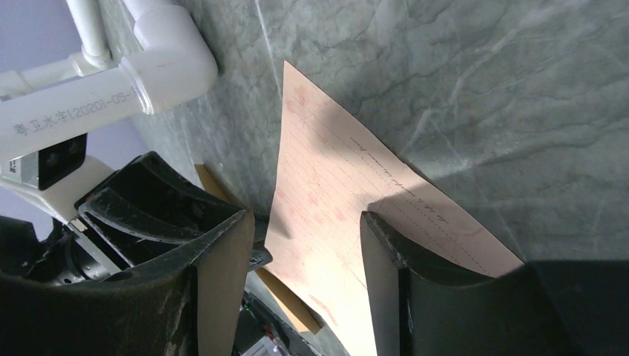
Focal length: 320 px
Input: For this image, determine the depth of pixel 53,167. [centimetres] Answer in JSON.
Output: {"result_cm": 21}
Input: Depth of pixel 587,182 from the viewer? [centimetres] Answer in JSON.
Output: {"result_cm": 7}
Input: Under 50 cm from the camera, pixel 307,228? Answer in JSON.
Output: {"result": true}
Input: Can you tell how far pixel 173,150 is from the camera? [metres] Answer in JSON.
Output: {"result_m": 0.48}
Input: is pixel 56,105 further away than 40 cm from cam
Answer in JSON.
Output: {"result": false}
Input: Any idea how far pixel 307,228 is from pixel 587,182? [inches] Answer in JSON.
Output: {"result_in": 6}
